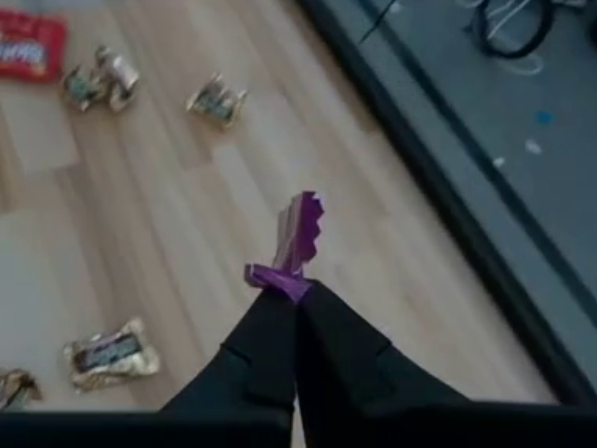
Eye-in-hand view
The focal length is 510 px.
Question: What is the true 3D distance from the point at (0, 2) to the point at (222, 169) (centimetres)? Roughly is fine. Reply in plain English.
Answer: Somewhere around 24 cm.

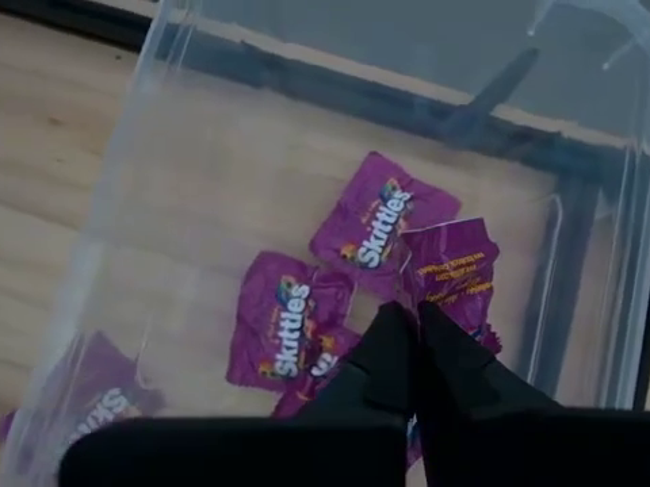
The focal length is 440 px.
Question: What is the true 3D distance from the point at (386, 223) to the point at (377, 83) (centimetres)? Roughly is fine. Reply in plain English.
Answer: Somewhere around 10 cm.

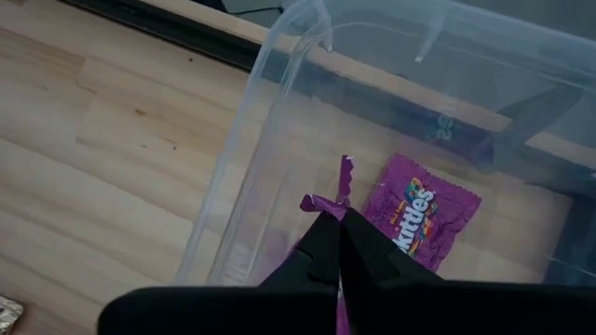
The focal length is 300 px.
Question: What is the true 3D distance from the point at (296, 171) to the point at (54, 134) (centimetres)? Roughly is fine. Reply in plain English.
Answer: Somewhere around 22 cm.

